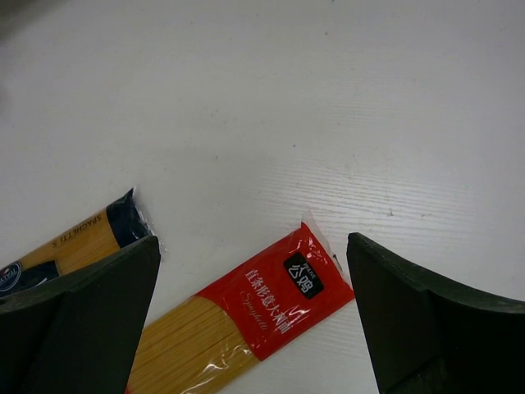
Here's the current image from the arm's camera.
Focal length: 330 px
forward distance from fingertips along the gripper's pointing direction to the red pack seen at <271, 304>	1.2 inches
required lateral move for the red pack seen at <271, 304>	Right
